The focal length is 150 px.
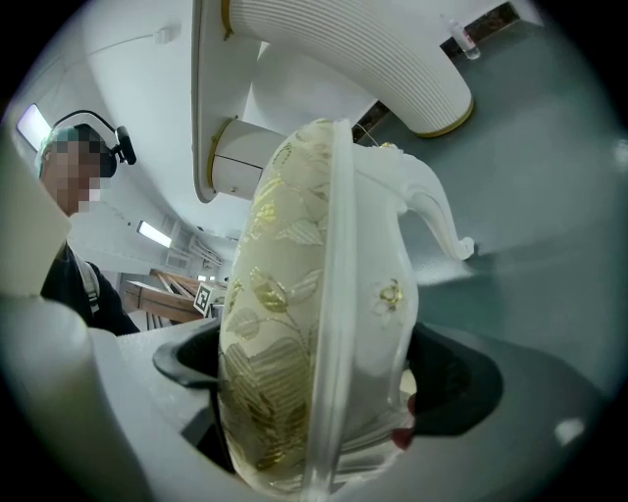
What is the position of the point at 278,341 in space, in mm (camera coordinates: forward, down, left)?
(60, 41, 16)

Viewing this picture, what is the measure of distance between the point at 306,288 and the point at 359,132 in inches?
43.51

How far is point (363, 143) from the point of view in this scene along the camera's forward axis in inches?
31.53

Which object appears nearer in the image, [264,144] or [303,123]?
[264,144]

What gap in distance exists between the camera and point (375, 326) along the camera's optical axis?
0.07 m

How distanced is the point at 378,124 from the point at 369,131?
0.08 meters

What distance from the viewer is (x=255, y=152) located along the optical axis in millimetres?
570

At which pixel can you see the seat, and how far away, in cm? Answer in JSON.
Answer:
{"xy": [294, 294], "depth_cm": 6.6}

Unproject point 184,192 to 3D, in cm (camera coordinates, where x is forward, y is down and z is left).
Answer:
(165.8, -83.0, 186.7)

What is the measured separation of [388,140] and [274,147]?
1.836 feet

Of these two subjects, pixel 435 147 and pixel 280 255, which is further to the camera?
pixel 435 147

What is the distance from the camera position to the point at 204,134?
1.292 ft

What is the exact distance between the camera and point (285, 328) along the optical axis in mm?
62

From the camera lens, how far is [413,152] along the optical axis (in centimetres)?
46.1

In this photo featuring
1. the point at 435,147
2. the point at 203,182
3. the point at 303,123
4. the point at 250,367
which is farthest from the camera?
the point at 303,123

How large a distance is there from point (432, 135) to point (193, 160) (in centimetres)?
89.3

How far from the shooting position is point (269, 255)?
6.9cm

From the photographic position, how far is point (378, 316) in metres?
0.07
